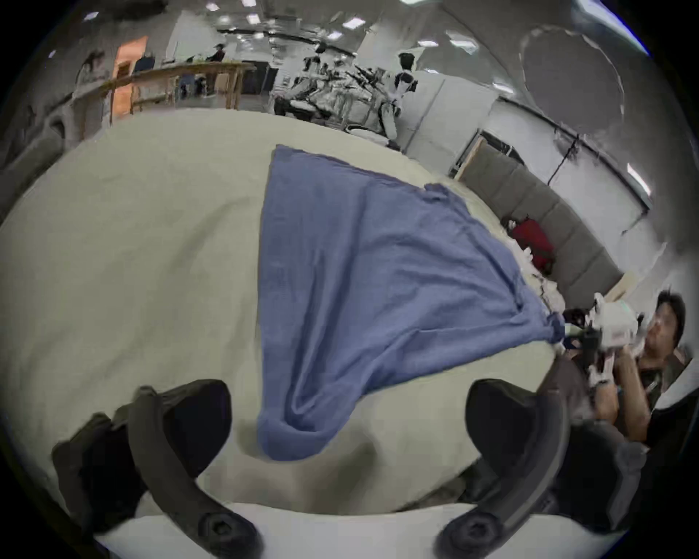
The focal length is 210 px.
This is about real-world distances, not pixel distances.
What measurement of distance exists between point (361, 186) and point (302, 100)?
3.777 metres

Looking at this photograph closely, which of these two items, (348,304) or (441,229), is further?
(441,229)

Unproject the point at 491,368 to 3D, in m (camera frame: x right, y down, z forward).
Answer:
(0.176, 0.110, 0.203)

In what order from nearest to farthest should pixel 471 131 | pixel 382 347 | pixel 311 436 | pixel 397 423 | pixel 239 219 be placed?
1. pixel 311 436
2. pixel 397 423
3. pixel 382 347
4. pixel 239 219
5. pixel 471 131

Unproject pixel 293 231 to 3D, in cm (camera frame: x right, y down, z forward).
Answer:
(-6.0, -5.2, 21.1)

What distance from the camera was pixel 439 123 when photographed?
2311mm

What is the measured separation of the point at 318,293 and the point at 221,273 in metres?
0.084

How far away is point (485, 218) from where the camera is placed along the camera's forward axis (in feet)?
2.433

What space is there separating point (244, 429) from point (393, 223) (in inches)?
11.74

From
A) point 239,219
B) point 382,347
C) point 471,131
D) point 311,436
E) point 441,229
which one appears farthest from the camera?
point 471,131

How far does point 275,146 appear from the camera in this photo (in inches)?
14.43

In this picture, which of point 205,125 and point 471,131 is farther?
point 471,131

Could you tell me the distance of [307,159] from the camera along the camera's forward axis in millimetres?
347

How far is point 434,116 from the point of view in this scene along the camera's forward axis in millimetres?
2336

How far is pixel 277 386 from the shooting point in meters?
0.115

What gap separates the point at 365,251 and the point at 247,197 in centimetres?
16.1

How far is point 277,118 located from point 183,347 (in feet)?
2.997

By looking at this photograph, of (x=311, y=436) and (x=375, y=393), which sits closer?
(x=311, y=436)

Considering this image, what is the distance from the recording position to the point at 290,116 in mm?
2610

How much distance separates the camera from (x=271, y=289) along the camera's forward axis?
0.158 meters

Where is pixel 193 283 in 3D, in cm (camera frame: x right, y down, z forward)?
(-12.3, 0.2, 13.3)

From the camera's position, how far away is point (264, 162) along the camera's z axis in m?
0.306
